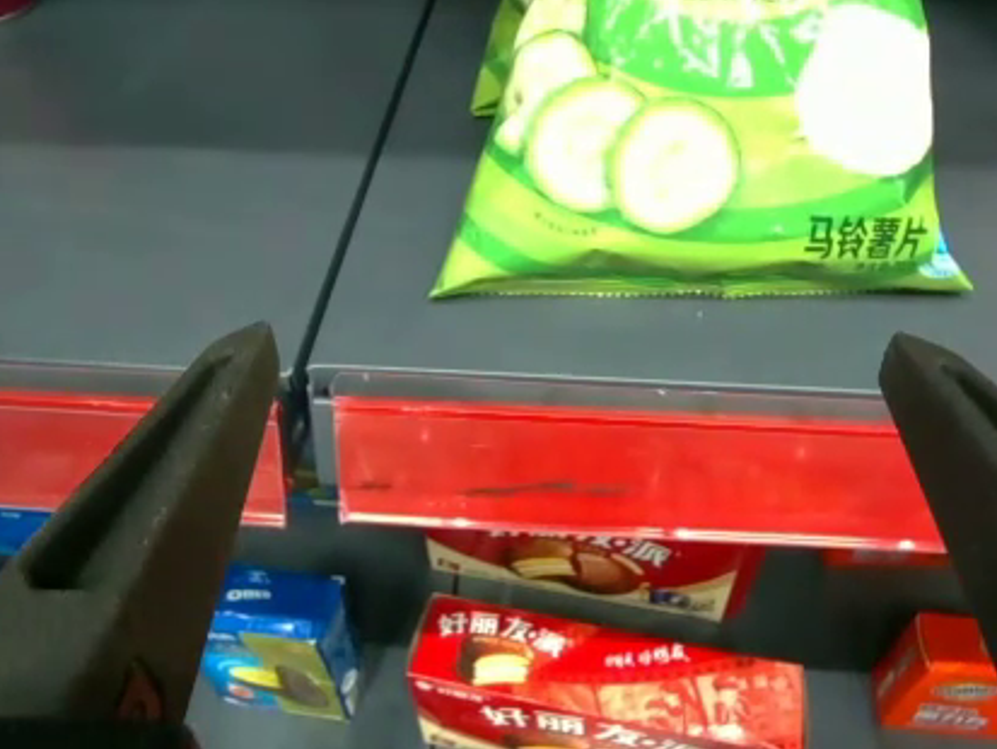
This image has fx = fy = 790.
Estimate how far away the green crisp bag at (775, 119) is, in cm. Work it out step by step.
True size ~ 12.1 cm
Edge pixels: (496, 119), (930, 119)
Size in the image = 930 - 496 = 434 px
Depth = focal length * true size / size in the image = 790 * 12.1 / 434 = 22.0 cm
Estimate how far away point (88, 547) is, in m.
0.080
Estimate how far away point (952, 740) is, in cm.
53.6
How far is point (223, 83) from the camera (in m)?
0.340
